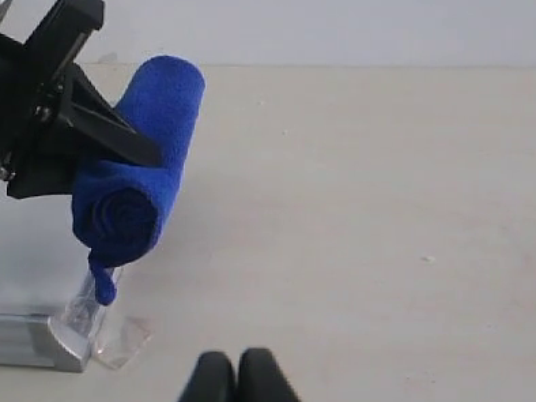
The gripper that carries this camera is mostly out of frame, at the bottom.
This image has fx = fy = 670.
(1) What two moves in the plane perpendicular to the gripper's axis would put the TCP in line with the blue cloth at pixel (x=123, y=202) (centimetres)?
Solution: left: 5.4 centimeters, down: 3.5 centimeters
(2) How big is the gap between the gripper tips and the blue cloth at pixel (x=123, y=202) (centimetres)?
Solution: 22.1 centimeters
